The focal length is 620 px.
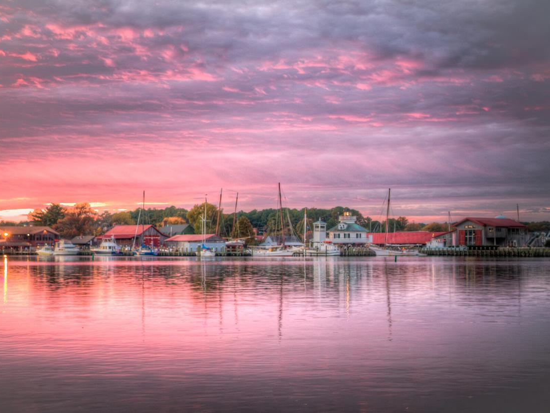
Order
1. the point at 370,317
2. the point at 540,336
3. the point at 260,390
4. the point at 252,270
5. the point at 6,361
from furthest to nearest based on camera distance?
the point at 252,270, the point at 370,317, the point at 540,336, the point at 6,361, the point at 260,390

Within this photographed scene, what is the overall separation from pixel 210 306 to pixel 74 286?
1967 centimetres

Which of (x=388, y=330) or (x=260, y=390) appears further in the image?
(x=388, y=330)

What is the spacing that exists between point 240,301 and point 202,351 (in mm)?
15313

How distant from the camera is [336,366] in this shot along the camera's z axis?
55.8ft

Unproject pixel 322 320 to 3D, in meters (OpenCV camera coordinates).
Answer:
(1.98, 4.82, 26.35)

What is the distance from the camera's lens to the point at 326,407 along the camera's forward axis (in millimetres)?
12951

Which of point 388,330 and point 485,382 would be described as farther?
point 388,330

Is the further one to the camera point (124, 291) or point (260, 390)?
point (124, 291)

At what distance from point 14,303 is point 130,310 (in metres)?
8.21

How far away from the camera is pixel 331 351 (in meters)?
19.2

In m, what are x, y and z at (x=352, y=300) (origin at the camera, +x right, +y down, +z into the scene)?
(4.44, 5.36, 35.93)

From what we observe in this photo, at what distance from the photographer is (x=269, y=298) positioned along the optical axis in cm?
3634

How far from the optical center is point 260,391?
46.5 ft

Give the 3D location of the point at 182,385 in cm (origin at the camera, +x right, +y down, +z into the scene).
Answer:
(-219, 421, 1470)

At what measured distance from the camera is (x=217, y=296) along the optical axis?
38035 millimetres

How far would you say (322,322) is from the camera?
25727 mm

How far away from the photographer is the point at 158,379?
604 inches

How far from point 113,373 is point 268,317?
11926 millimetres

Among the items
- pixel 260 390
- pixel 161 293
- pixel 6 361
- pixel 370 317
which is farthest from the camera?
pixel 161 293

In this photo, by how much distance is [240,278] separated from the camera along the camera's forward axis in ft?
187

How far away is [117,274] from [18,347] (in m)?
46.2

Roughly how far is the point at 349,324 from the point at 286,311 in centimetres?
512
